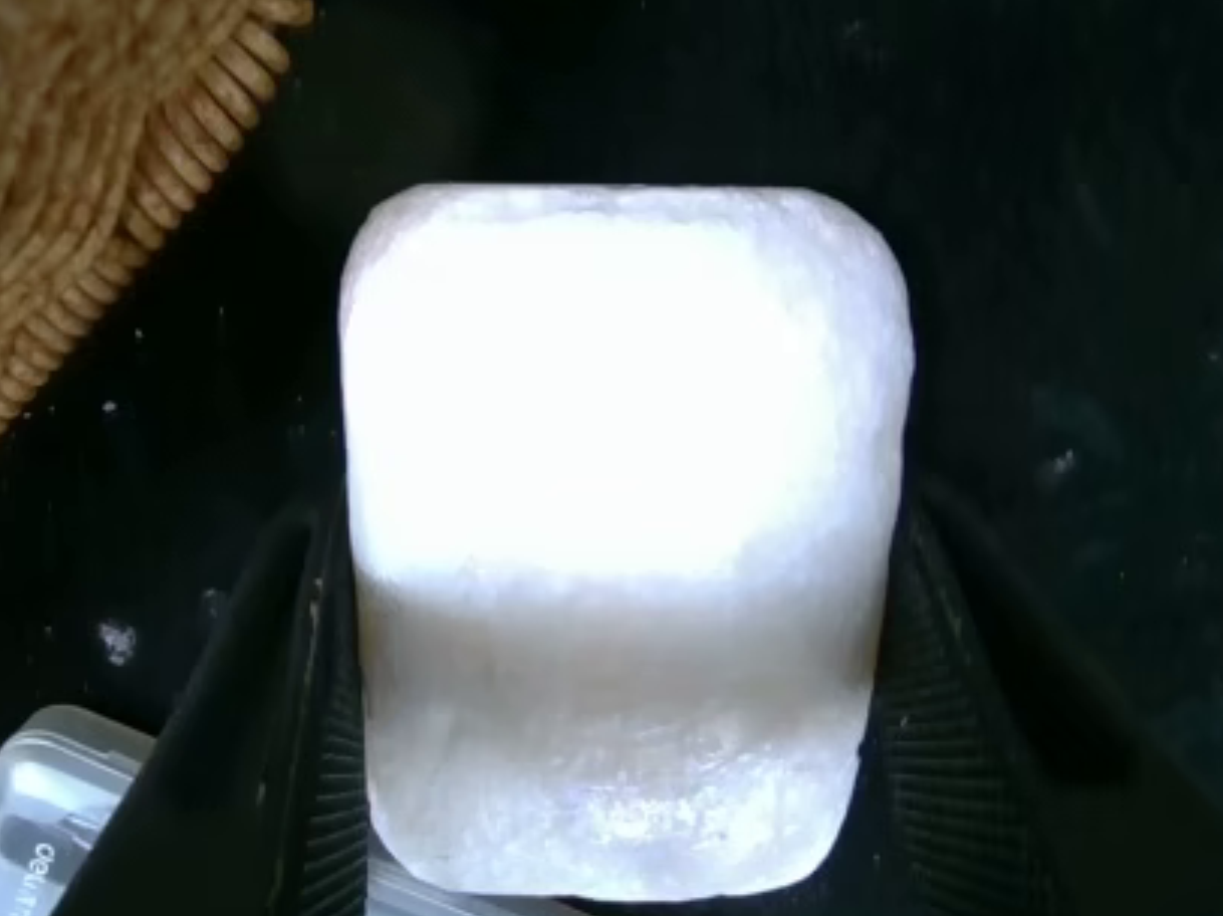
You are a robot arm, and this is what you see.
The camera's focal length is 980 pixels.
Operator: Give your best guess for how wide the rounded white soap-like block at x=628, y=348 is.
[1] 2.3 in [2] 1.1 in
Robot: 1
Operator: Tell me the actual length of the rounded white soap-like block at x=628, y=348.
[1] 12.2 in [2] 6.3 in [3] 3.2 in
Robot: 3
